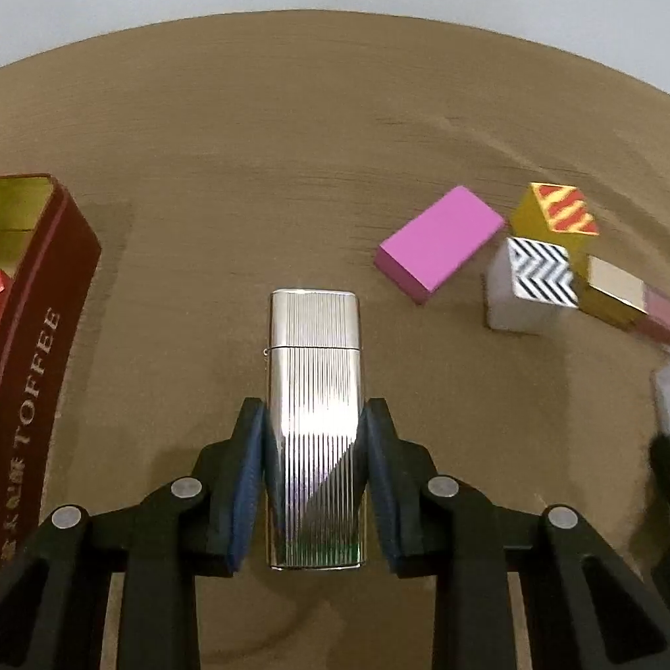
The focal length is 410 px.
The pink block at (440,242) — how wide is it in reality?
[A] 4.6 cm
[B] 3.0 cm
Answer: [B]
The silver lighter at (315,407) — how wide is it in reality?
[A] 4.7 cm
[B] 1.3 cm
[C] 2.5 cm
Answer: [C]
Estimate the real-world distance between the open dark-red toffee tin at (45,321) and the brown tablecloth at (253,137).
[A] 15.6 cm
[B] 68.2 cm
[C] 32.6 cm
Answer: [A]
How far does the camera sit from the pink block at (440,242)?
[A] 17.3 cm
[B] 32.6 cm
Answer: [A]
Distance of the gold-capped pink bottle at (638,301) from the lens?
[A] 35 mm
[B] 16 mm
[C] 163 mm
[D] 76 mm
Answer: [C]
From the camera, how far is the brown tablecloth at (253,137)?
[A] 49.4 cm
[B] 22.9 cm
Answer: [B]
